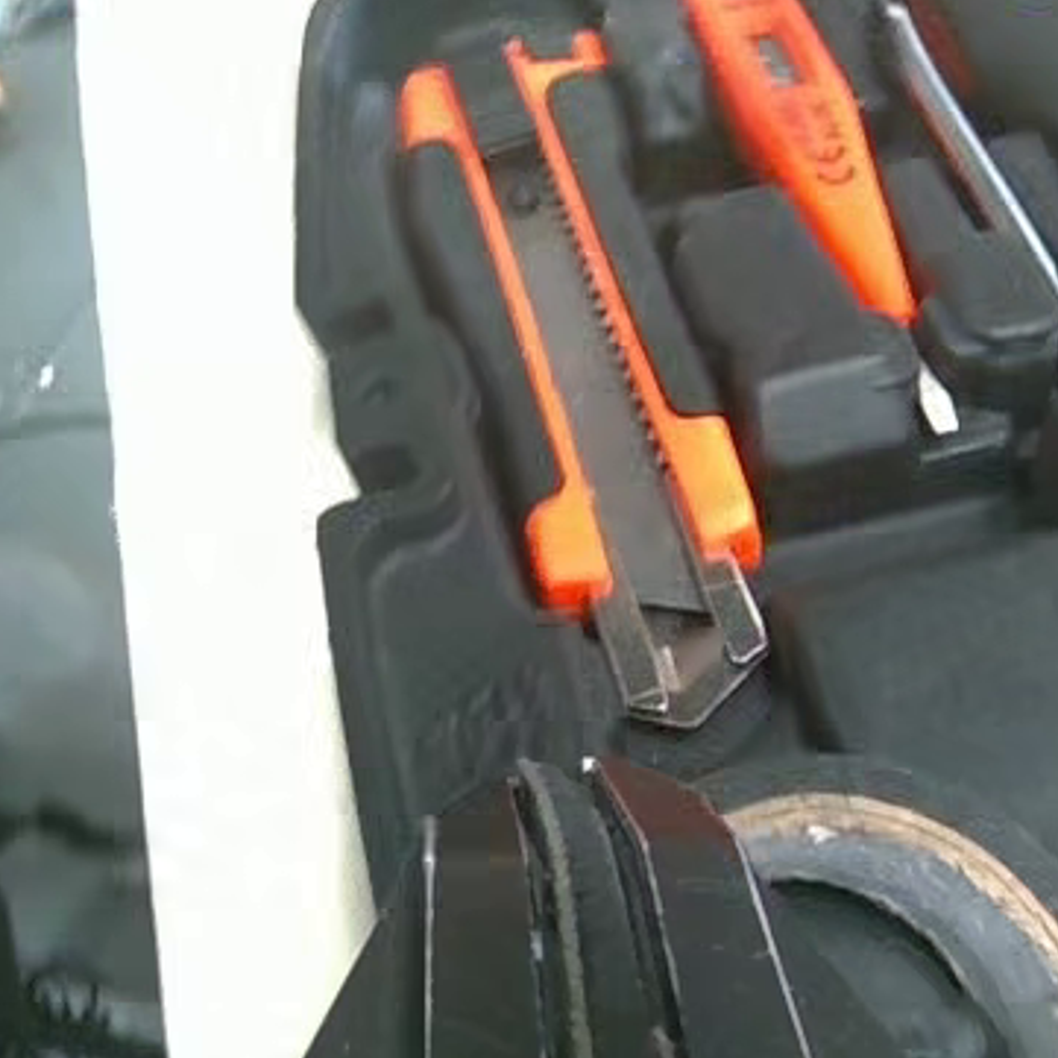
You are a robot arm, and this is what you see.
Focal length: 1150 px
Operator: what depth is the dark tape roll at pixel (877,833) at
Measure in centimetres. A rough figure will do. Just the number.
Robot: 11
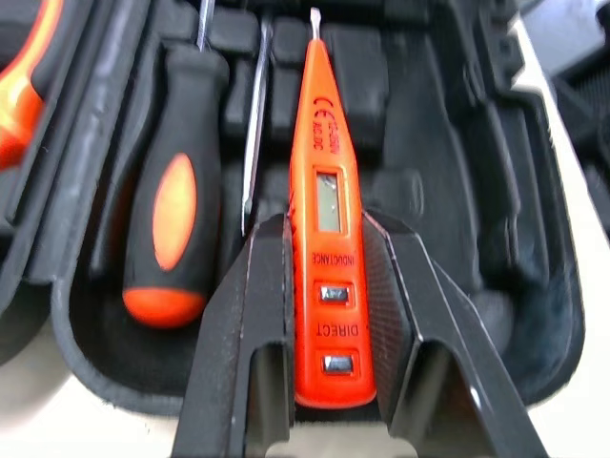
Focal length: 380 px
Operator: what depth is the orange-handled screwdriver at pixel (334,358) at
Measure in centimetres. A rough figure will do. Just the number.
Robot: 8
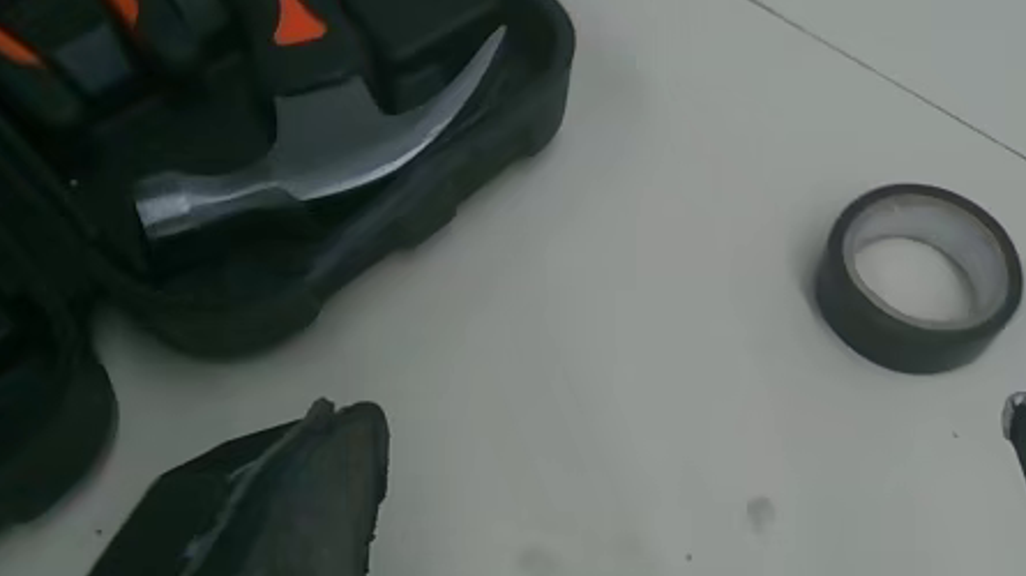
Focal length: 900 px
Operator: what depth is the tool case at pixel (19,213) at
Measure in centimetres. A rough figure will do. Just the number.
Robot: 21
